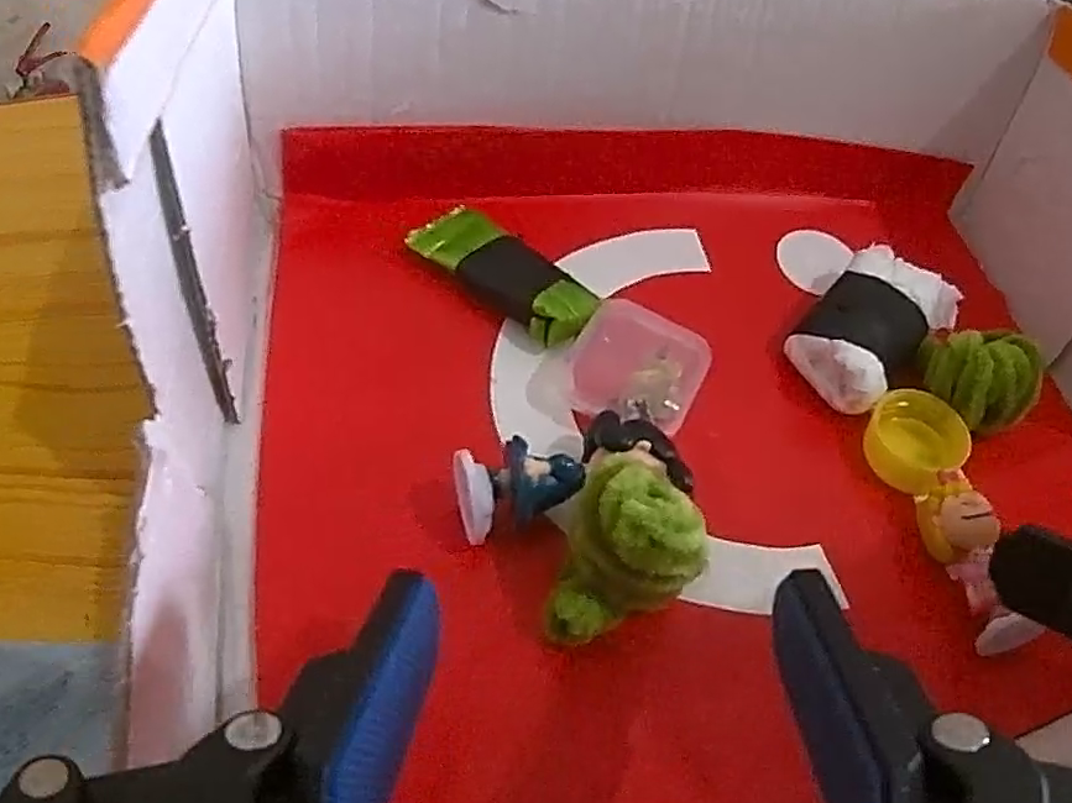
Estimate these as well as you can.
Q1. Judging by the image, how wide do you think the green fuzzy toy at (634, 531) is?
A1. 0.026 metres

